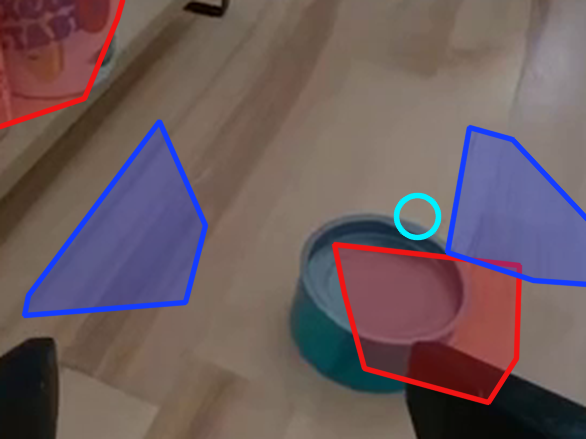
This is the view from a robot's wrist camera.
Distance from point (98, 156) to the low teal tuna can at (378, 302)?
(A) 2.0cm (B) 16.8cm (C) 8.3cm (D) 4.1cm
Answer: B
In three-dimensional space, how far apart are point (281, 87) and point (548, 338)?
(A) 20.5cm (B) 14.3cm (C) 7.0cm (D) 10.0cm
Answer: A
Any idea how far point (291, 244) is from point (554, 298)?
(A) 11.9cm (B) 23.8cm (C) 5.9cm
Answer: A
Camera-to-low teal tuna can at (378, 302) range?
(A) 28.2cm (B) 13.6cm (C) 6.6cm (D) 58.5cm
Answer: A
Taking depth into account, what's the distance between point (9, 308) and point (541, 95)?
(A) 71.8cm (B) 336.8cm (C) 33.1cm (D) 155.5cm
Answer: C
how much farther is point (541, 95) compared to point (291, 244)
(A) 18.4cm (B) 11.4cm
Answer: B
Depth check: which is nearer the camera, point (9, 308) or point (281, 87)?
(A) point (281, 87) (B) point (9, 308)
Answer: B
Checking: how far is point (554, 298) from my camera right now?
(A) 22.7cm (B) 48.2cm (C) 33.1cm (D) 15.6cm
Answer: C
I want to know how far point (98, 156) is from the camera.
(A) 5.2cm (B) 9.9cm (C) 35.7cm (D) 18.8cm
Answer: C
